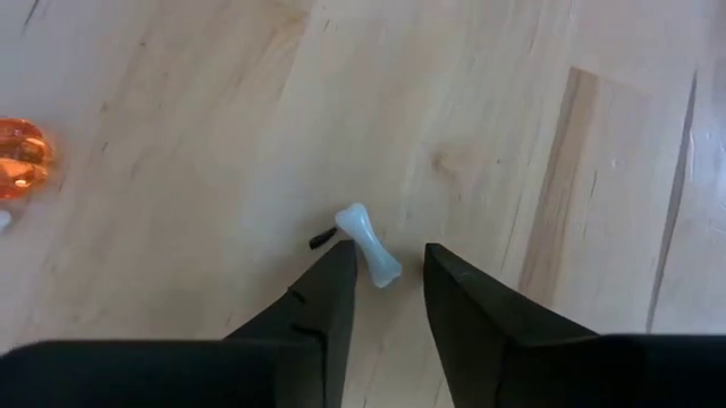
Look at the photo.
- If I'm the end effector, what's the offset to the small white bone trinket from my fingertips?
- 0.4 in left, 0.3 in up, 0.1 in back
